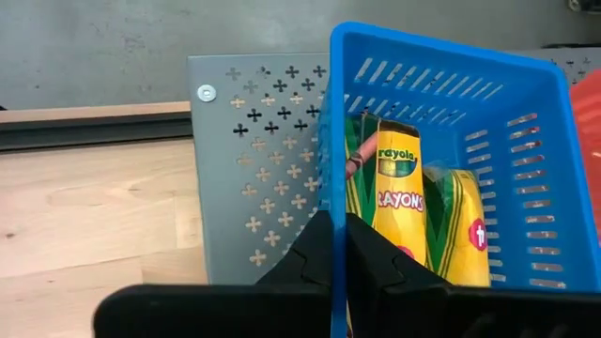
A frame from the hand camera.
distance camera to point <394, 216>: 0.14 meters.
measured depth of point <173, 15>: 1.03 meters.
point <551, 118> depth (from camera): 0.15 meters.
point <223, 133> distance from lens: 0.16 meters.
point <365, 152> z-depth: 0.15 meters.
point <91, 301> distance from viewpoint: 0.24 meters.
